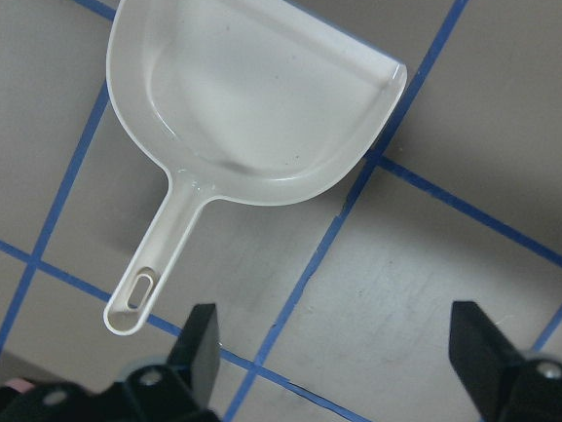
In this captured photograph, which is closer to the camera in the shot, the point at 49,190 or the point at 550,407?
the point at 550,407

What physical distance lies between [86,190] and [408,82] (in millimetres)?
302

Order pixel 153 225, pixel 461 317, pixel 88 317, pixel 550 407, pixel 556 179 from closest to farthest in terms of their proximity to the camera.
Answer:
pixel 550 407 → pixel 461 317 → pixel 153 225 → pixel 556 179 → pixel 88 317

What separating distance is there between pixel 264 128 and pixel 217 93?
0.049 meters

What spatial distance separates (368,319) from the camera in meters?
0.434

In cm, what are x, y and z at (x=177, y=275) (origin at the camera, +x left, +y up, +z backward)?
(9.7, -6.1, -43.2)

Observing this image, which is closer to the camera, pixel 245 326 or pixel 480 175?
pixel 480 175

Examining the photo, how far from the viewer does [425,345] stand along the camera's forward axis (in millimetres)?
437

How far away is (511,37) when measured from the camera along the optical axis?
379mm

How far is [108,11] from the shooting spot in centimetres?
38.8

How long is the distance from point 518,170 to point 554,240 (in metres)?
0.077

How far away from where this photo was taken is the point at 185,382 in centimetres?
10.9

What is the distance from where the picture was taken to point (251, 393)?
453 mm

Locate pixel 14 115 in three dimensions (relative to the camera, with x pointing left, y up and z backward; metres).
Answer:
(0.233, 0.083, -0.408)

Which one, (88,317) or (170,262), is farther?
(88,317)

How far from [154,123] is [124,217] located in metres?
0.092

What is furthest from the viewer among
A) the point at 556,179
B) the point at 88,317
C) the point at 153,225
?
the point at 88,317

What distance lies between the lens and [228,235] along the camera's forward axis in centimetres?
42.3

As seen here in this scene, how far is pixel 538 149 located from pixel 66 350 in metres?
0.481

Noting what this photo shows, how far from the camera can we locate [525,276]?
1.377ft

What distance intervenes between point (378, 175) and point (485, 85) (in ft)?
0.392

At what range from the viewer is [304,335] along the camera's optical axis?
43.9 centimetres

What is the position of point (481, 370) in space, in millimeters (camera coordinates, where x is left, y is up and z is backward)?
(-54, -43, -121)
